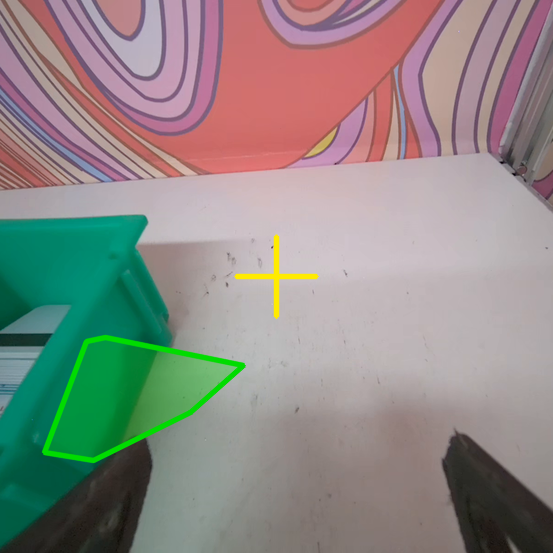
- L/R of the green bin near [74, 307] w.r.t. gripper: Left.
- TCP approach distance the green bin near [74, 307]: 57 mm.
